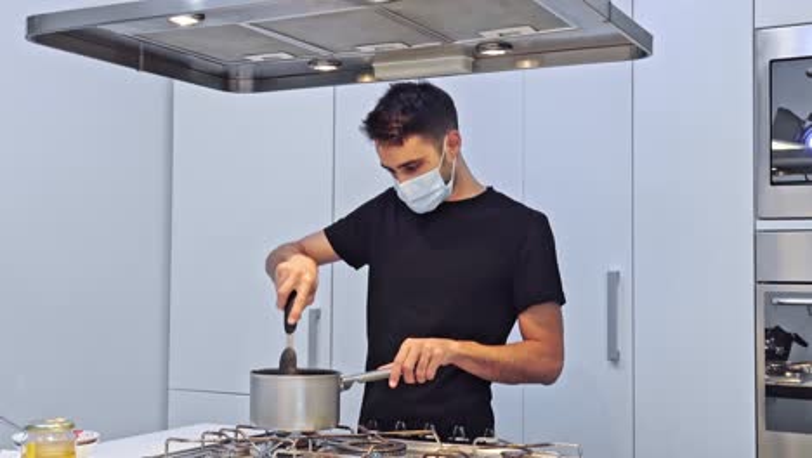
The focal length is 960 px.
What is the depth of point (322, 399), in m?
1.339
